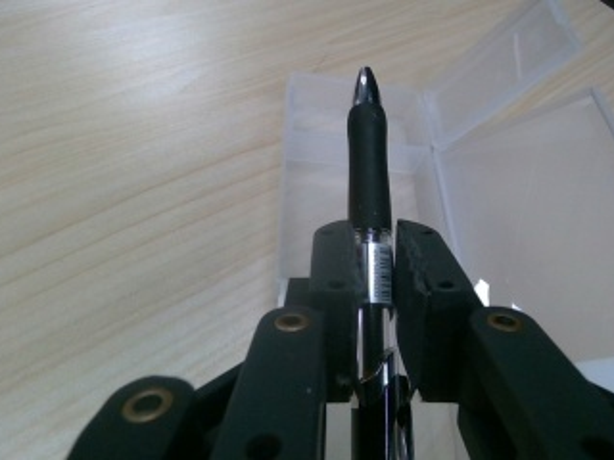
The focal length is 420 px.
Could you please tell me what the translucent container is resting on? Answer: The translucent container is resting on a light wood-grain surface.
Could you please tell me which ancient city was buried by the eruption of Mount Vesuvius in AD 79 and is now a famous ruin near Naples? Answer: The city was Pompeii.
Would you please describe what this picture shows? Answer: A black gripper holds a black and clear pen above an open translucent plastic box on a light wood-grain surface.
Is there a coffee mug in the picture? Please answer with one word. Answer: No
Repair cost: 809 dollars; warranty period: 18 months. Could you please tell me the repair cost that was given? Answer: The repair cost is 809 dollars.
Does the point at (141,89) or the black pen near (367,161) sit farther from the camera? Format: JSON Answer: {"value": "point at (141,89)"}
